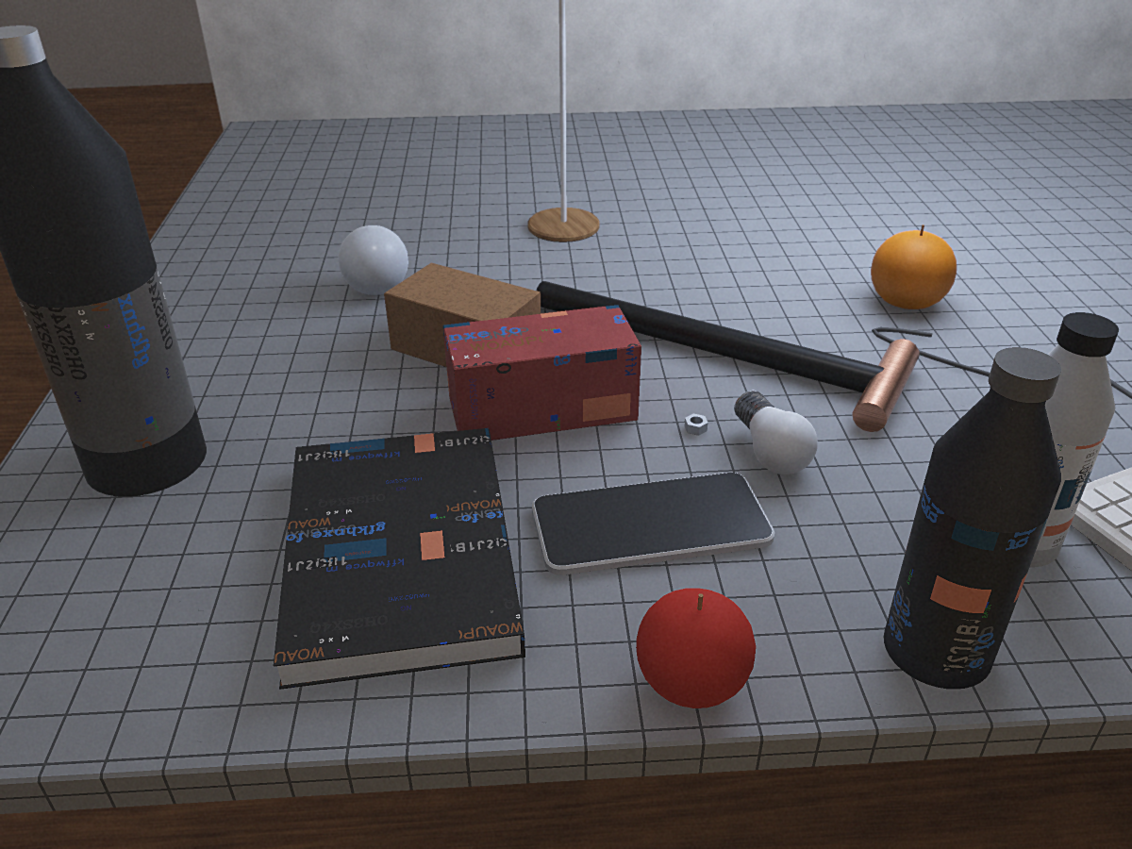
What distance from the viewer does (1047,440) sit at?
1.569 ft

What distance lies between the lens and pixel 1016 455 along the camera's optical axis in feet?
1.557

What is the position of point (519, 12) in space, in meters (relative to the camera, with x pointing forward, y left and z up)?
(1.326, 0.064, 0.561)

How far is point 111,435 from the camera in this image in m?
0.674

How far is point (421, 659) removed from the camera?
1.872 feet

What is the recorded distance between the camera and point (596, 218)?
1.085 meters

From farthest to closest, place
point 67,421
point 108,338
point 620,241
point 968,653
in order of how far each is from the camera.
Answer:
point 620,241 > point 67,421 > point 108,338 > point 968,653

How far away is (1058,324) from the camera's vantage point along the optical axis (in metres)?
0.903

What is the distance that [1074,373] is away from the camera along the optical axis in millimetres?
570

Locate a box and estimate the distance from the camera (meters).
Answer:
(543,372), 0.733 meters

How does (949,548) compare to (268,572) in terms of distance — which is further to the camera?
(268,572)

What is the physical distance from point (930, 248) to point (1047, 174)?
1.452 feet

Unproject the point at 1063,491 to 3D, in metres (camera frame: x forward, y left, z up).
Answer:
(0.604, -0.309, -0.041)

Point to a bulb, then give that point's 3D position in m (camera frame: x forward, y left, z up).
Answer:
(776,434), at (0.696, -0.151, -0.007)

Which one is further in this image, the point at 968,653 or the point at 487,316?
the point at 487,316

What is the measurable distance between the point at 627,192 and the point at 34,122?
717 mm

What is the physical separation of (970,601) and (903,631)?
52 millimetres

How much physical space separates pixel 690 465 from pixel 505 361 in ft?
0.524

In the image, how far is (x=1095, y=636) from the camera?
23.32 inches
